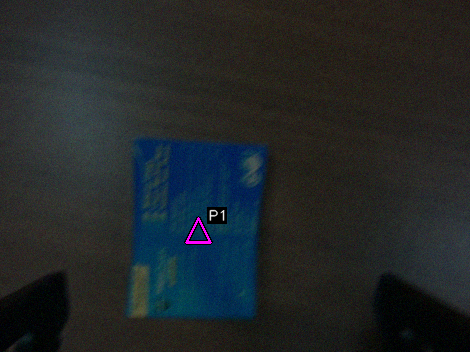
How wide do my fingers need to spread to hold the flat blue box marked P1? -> 0.076m
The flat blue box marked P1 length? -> 0.109m
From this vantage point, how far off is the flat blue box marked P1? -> 0.192m
